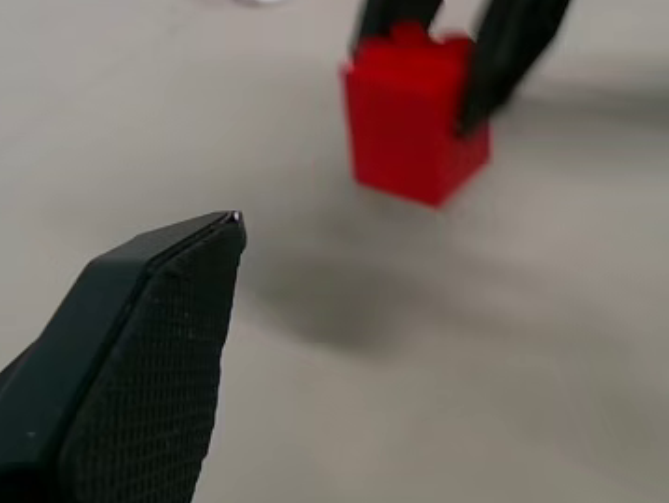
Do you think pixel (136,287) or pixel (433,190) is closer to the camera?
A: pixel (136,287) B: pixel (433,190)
A
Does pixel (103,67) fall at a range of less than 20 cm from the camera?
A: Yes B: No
B
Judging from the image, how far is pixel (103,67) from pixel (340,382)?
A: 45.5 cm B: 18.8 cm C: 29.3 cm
C
